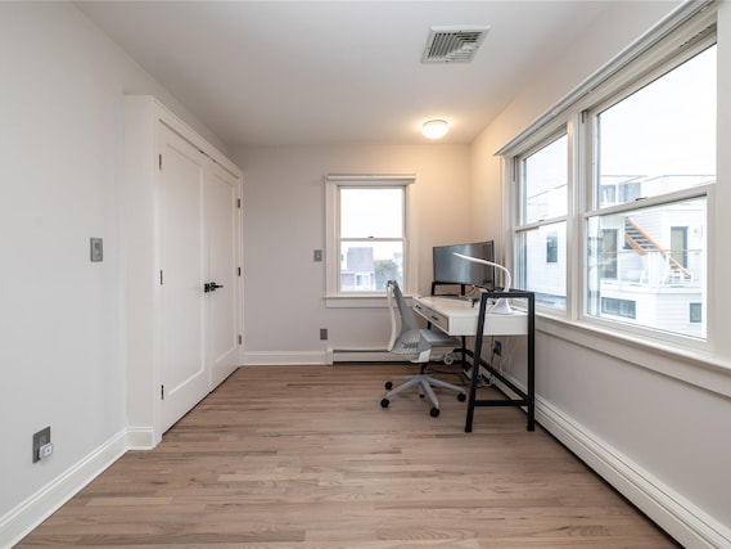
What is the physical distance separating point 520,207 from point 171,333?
2.90m

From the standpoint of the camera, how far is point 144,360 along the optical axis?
1.95 m

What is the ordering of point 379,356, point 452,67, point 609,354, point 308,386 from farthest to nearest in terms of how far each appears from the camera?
1. point 379,356
2. point 308,386
3. point 452,67
4. point 609,354

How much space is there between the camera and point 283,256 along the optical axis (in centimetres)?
366

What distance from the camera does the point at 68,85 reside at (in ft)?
5.08

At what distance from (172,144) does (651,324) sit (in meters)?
2.98

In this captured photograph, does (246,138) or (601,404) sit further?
(246,138)

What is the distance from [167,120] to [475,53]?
2016mm

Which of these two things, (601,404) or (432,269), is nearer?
(601,404)

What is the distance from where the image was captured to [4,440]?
4.02 feet

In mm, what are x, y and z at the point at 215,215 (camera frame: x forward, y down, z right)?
(2966, -541, -1388)

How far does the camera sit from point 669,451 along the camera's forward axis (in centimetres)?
142

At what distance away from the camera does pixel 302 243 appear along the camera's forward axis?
144 inches

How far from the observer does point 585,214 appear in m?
2.00

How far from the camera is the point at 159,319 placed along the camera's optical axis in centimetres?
203

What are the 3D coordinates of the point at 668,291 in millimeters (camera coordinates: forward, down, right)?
(1518, 74, 1327)

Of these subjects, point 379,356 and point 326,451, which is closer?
point 326,451

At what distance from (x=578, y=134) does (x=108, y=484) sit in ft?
10.6

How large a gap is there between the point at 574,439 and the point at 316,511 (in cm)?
149

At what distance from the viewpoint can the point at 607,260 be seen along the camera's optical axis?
190cm

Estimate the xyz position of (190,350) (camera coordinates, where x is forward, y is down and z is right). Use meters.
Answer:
(2.50, 0.59, -1.36)

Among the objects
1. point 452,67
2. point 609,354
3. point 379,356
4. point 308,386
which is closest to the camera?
point 609,354

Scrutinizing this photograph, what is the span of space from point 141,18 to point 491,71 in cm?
213
